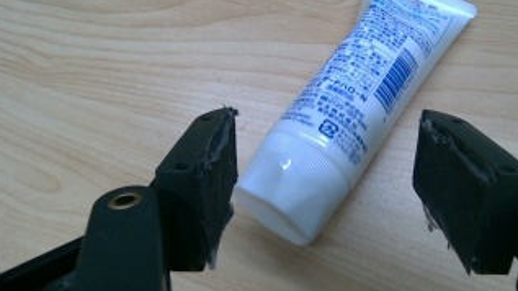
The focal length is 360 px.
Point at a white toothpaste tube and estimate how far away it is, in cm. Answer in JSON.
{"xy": [322, 143], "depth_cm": 12.5}
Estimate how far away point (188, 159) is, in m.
0.075
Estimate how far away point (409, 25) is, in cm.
16.2
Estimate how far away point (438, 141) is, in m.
0.092
